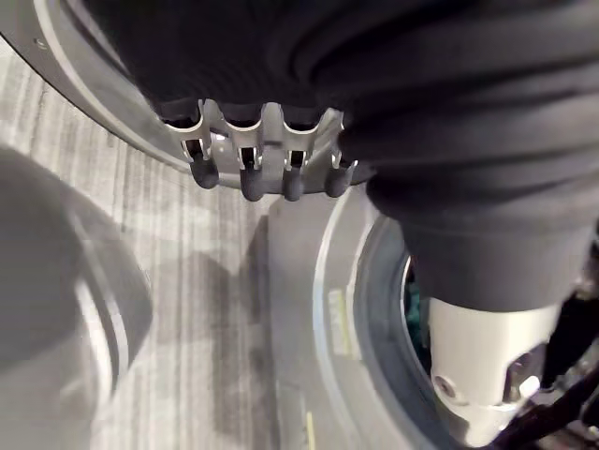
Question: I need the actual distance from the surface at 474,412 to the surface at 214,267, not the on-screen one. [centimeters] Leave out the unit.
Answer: 53.9

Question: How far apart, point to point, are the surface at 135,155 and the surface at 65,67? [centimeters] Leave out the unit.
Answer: 36.9

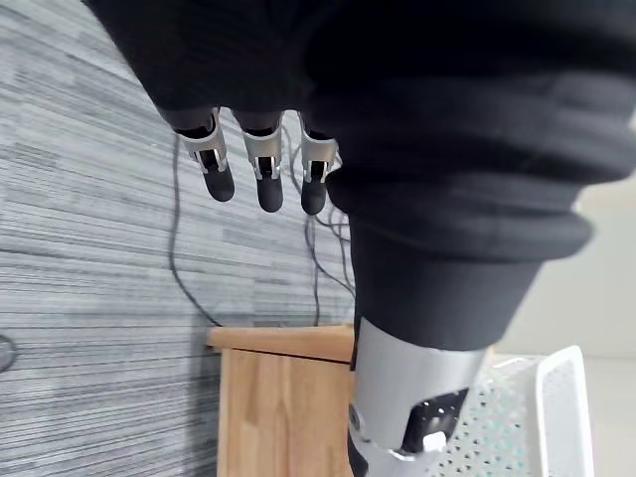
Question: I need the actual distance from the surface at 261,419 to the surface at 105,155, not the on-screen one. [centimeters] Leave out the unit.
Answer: 56.3

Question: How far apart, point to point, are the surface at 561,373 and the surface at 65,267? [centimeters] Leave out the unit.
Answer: 78.6

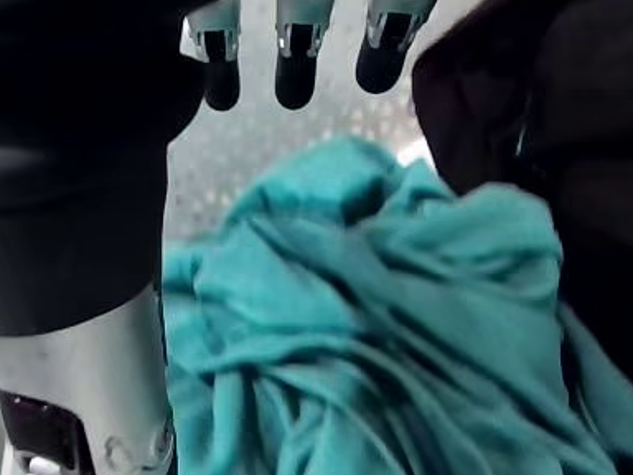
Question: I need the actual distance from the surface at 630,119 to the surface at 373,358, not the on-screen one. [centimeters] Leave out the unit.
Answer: 10.5

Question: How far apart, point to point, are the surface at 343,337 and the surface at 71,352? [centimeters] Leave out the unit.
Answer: 11.2

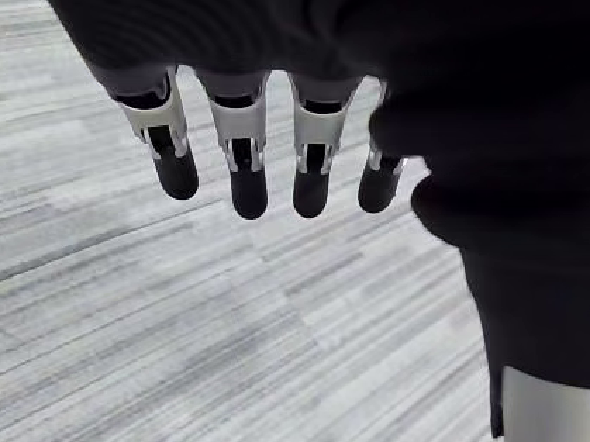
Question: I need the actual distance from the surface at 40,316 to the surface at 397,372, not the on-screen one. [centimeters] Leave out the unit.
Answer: 51.3

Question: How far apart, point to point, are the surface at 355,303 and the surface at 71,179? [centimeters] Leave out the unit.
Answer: 48.1

